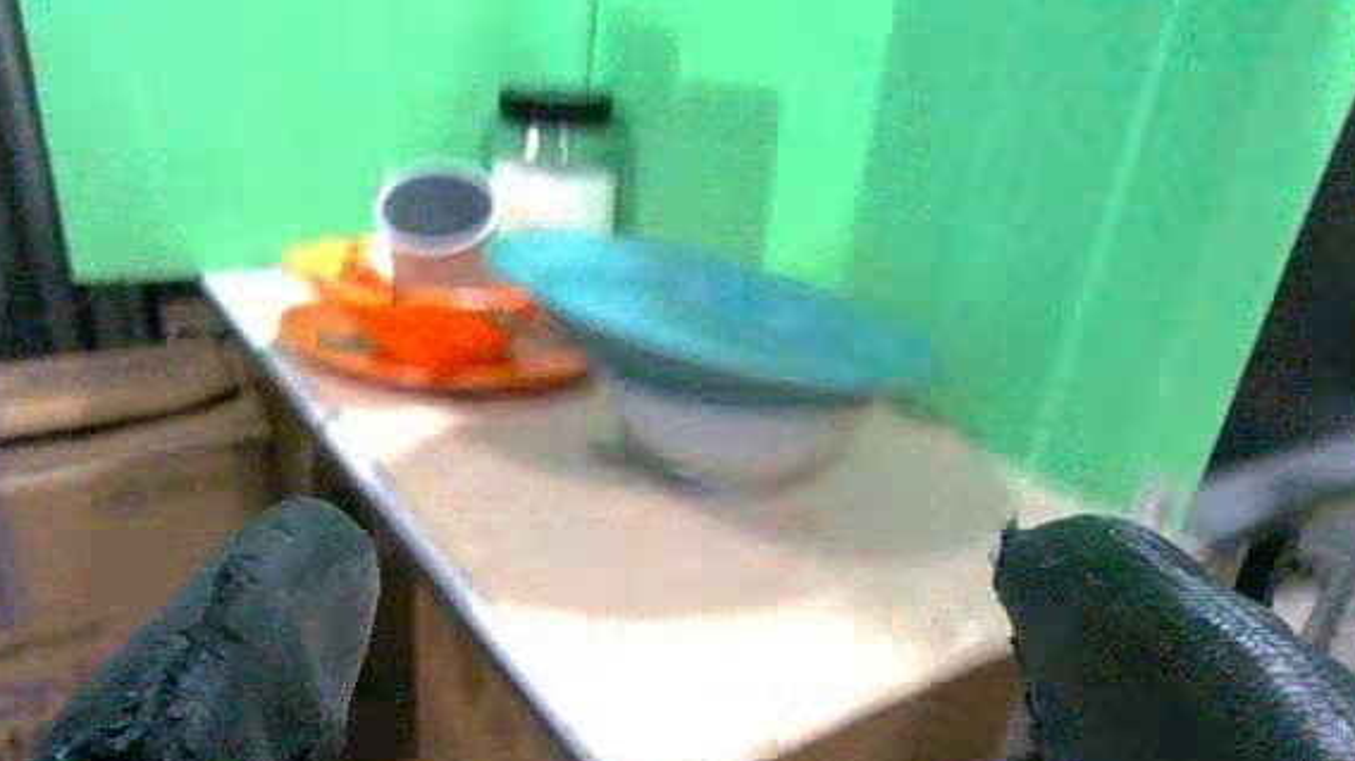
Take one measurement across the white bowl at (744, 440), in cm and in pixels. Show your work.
Physical size ≈ 10.6 cm
Opposite edges: (622, 425), (840, 453)
Size in the image = √((840 - 622)² + (453 - 425)²) = 220 px
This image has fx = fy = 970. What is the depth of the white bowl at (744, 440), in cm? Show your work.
Distance = focal length × physical size / size in the image = 970 × 10.6 / 220 = 46.7 cm
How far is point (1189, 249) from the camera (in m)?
0.439
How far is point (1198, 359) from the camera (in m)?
0.445
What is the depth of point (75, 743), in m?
0.061
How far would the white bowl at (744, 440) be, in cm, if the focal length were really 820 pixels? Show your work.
Distance = focal length × physical size / size in the image = 820 × 10.6 / 220 = 39.5 cm
